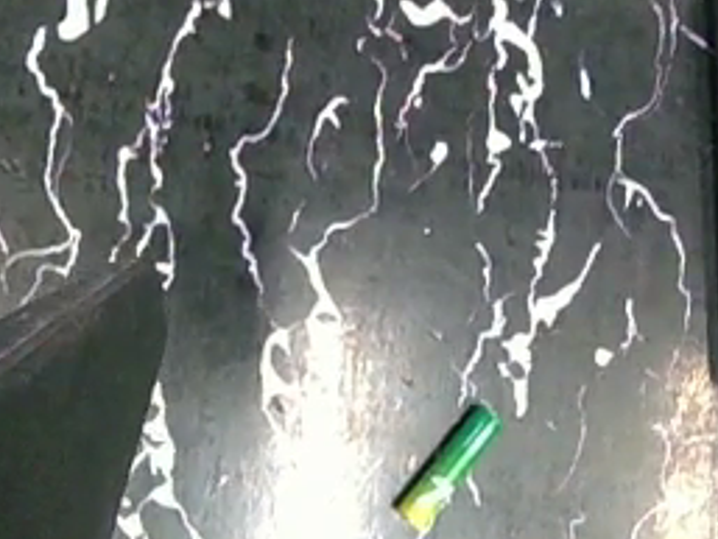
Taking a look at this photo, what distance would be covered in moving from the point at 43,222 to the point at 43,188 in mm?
10

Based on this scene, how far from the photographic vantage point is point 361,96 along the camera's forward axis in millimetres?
358

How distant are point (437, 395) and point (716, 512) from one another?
112 mm

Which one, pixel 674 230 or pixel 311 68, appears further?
pixel 674 230

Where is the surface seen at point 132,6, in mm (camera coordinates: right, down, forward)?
(-70, -82, 343)

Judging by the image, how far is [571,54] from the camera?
0.373 m

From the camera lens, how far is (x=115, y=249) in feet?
1.122

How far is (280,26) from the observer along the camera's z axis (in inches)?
13.88

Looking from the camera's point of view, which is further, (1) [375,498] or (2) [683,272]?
(2) [683,272]

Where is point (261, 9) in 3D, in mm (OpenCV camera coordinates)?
(-31, -84, 351)

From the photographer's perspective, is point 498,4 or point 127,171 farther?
point 498,4

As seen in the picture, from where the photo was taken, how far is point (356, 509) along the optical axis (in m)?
0.357

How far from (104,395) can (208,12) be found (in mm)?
233

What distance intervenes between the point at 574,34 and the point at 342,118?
89 mm

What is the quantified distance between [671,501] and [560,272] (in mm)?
90

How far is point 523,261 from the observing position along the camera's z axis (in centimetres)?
37.0

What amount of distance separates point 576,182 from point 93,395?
26.8 centimetres

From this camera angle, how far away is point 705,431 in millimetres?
383

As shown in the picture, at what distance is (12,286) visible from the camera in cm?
33.6

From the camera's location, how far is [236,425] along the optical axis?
350 millimetres

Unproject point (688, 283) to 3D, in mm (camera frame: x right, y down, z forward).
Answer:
(118, 5, 382)
